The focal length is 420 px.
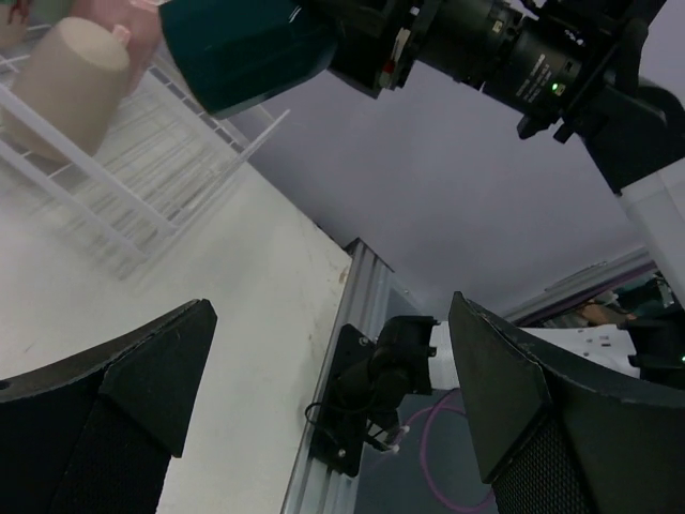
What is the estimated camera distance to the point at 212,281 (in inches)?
19.33

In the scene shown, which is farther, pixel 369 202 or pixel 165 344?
pixel 369 202

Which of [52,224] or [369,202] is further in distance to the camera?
[369,202]

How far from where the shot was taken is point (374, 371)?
467 millimetres

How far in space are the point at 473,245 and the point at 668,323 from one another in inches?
14.01

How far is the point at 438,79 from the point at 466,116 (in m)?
0.07

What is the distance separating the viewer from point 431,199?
0.69 meters

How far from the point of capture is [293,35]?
26.5 centimetres

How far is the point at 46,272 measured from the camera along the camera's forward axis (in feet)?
1.20

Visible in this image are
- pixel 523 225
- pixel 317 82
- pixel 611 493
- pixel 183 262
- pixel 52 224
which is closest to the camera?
pixel 611 493

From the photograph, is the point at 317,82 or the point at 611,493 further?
the point at 317,82

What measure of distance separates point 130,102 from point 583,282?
2.432 feet

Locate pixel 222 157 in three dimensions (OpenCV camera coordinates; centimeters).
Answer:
(-18.6, -14.9, 60.8)

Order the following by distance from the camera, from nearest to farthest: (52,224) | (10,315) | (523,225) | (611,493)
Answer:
1. (611,493)
2. (10,315)
3. (52,224)
4. (523,225)

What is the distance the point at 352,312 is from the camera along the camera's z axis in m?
0.65

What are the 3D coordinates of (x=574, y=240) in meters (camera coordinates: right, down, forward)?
(0.375, -0.033, 0.690)

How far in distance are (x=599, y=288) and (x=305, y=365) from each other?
19.90 inches

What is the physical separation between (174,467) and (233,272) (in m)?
0.23

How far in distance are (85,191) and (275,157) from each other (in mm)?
321

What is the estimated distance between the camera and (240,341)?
1.568 feet

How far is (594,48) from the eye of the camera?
27.3 centimetres

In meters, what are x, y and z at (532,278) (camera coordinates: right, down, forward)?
(0.331, 0.034, 0.751)

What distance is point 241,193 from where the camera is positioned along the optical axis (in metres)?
0.60
